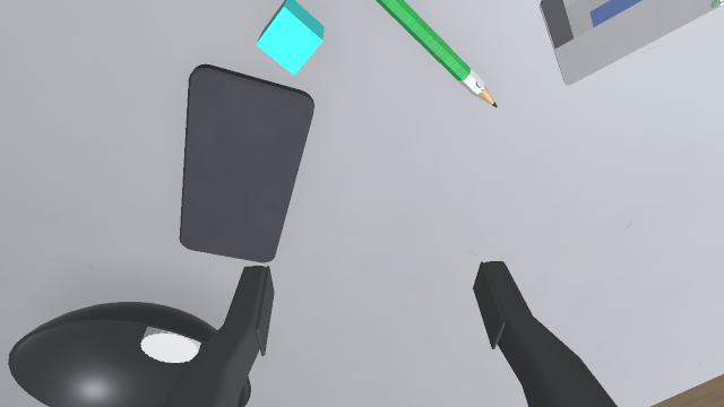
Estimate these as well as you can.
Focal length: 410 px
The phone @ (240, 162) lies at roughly 10 inches from the camera.
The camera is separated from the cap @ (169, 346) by 14 inches.
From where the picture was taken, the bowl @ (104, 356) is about 15 inches away.
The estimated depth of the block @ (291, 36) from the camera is 7 inches.
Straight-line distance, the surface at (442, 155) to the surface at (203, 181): 6 inches.
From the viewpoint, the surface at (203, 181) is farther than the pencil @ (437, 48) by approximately 2 inches.
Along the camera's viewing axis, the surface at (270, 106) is 9 inches out.
